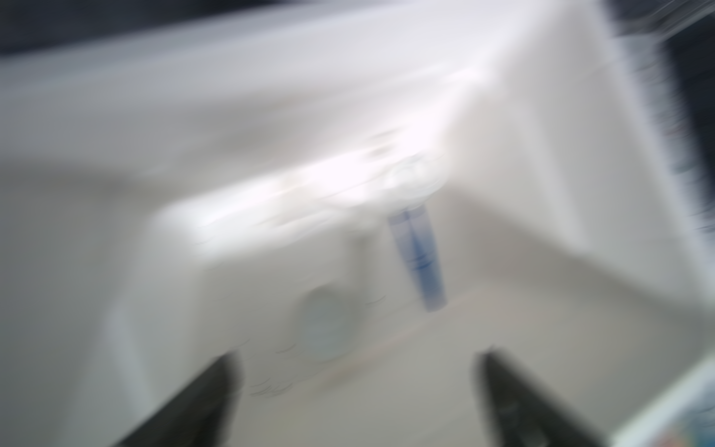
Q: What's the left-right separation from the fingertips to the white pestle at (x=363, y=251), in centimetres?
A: right by 0.9 cm
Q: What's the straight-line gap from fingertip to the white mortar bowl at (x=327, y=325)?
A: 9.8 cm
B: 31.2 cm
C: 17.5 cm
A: C
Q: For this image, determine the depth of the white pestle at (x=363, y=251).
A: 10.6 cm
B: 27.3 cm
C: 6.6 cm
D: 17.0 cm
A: B
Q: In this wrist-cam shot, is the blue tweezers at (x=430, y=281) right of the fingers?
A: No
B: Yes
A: B
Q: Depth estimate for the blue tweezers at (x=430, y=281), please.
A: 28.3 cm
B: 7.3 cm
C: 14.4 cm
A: A
